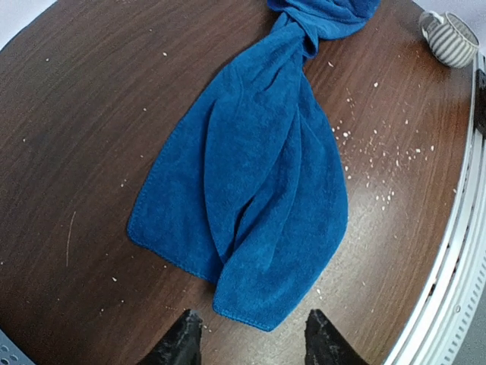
How far left or right of the fingertips is the blue towel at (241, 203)?
Answer:
Left 9 mm
Along the direction of approach, how far does the blue towel lie ahead of the tips?
(1) 36 mm (2) 70 mm (3) 272 mm (4) 138 mm
Answer:
4
